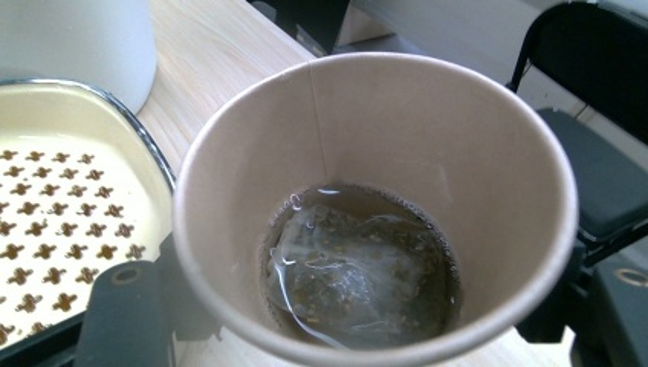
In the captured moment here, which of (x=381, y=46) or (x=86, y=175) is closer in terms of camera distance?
(x=86, y=175)

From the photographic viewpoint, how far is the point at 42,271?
0.13 meters

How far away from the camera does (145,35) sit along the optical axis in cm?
32.4

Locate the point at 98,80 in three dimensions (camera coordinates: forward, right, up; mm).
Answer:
(273, -186, 86)

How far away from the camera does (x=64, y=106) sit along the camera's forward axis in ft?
0.53

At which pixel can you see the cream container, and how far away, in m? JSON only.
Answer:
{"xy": [69, 213], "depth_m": 0.144}

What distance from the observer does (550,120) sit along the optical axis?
0.95m

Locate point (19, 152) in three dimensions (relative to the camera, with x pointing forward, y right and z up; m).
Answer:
(0.160, -0.148, 0.016)

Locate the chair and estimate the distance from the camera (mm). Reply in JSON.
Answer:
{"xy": [598, 167], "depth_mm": 842}

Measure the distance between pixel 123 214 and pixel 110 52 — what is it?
0.628 feet

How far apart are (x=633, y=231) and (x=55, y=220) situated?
0.99 metres

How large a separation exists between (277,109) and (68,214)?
0.11 m

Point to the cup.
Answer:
(375, 207)

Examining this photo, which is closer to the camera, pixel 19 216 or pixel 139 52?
pixel 19 216

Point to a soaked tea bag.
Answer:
[344,276]

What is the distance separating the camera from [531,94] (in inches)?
48.49

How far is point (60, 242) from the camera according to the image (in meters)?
0.14

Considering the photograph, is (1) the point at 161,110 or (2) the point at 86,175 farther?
(1) the point at 161,110

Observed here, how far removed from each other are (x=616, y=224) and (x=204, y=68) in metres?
0.88

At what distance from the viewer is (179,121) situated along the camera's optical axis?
0.34 m

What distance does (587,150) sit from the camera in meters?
0.89
